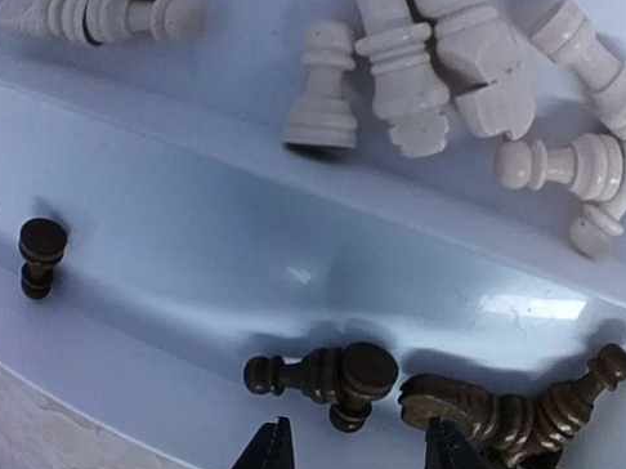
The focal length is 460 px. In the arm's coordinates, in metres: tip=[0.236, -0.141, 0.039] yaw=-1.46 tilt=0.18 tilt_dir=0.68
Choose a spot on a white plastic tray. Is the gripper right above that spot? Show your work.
White plastic tray: at (220, 248)
Spot straight below the gripper: (365, 387)
Error right in the image ≈ -0.040 m
Error up in the image ≈ 0.034 m
Image right, in the arm's axes = (cos(yaw), sin(yaw)) = (cos(-1.46), sin(-1.46)) = (0.111, -0.994)
Image up, in the arm's axes = (-sin(yaw), cos(yaw)) = (0.994, 0.111)
Move = error right × image right + error up × image up = -0.040 × (0.111, -0.994) + 0.034 × (0.994, 0.111) = (0.029, 0.044) m
Target = tip + move = (0.236, -0.141) + (0.029, 0.044) = (0.265, -0.097) m
Length of the move = √(0.029² + 0.044²) = 0.053 m
Lined up (within 0.02 m)? 0.053 ≥ 0.02, so no
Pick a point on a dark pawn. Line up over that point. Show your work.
Dark pawn: at (44, 240)
Spot straight below the gripper: (365, 387)
Error right in the image ≈ -0.098 m
Error up in the image ≈ 0.036 m
Image right, in the arm's axes = (cos(yaw), sin(yaw)) = (cos(-1.46), sin(-1.46)) = (0.111, -0.994)
Image up, in the arm's axes = (-sin(yaw), cos(yaw)) = (0.994, 0.111)
Move = error right × image right + error up × image up = -0.098 × (0.111, -0.994) + 0.036 × (0.994, 0.111) = (0.025, 0.101) m
Target = tip + move = (0.236, -0.141) + (0.025, 0.101) = (0.261, -0.040) m
Length of the move = √(0.025² + 0.101²) = 0.104 m
Lined up already (within 0.02 m)? 0.104 ≥ 0.02, so no
